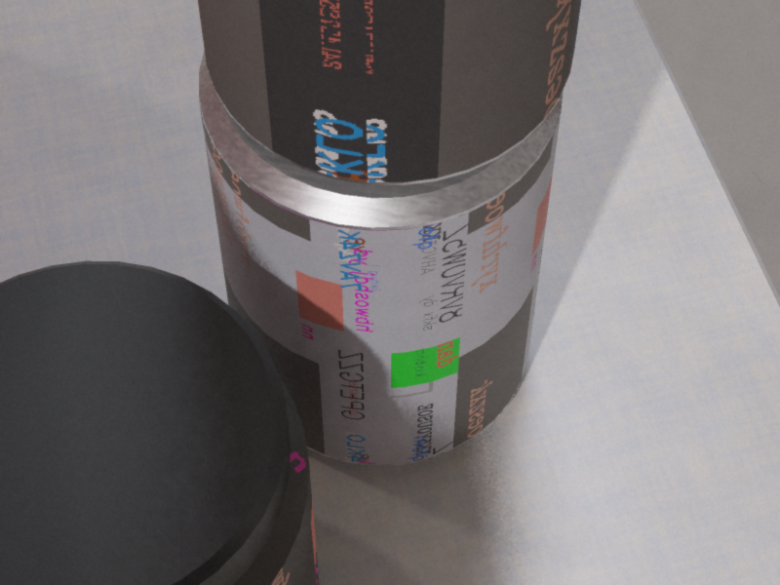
<question>If I drew a straight line from the spot at (x=37, y=101) to the spot at (x=130, y=353), how long would it be? Report lengths in cm.</question>
<answer>~17 cm</answer>
<question>Distance, the spot at (x=463, y=191) to the spot at (x=108, y=427)? Report lengths in cm.</question>
<answer>~8 cm</answer>
<question>How far does the camera sit from the spot at (x=261, y=473)? Report lengths in cm.</question>
<answer>~32 cm</answer>
